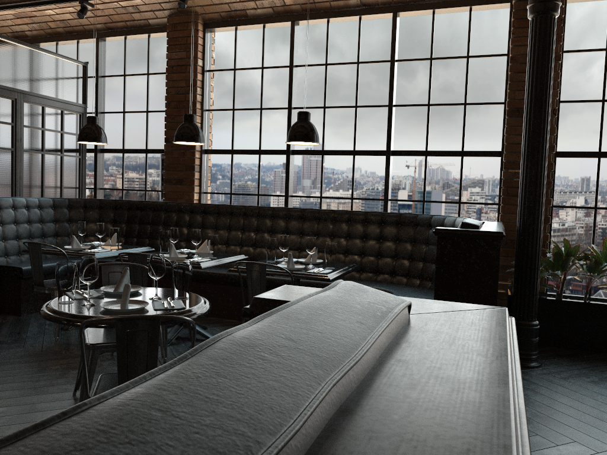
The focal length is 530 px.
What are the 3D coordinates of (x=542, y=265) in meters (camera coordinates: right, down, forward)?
(2.27, 0.36, 4.98)

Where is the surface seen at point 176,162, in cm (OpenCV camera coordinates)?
(-165, -85, 681)

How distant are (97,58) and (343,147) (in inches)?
149

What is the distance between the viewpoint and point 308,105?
6.36 metres

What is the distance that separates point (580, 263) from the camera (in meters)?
4.97

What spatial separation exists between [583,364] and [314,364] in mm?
4757

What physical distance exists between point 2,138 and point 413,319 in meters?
6.59

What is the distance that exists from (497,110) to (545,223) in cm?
130

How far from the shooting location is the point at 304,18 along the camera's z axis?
6.24 meters

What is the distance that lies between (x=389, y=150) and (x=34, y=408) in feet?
14.1

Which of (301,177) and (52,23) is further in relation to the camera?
(52,23)

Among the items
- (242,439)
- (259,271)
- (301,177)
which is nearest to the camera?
(242,439)

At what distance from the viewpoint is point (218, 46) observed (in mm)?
6754

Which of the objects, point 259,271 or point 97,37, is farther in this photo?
point 97,37

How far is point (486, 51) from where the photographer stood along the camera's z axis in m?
5.63

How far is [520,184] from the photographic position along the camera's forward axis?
441 centimetres

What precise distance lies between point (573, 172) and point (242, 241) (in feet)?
11.8

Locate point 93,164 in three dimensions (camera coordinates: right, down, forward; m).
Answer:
(-3.02, -0.90, 7.54)

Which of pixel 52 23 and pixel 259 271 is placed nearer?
pixel 259 271

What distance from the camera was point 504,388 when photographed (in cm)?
56

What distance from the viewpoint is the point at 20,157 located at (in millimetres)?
6389

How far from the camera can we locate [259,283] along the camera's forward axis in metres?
3.82

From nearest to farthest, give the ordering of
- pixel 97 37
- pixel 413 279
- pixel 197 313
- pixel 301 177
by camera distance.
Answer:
pixel 197 313
pixel 413 279
pixel 301 177
pixel 97 37
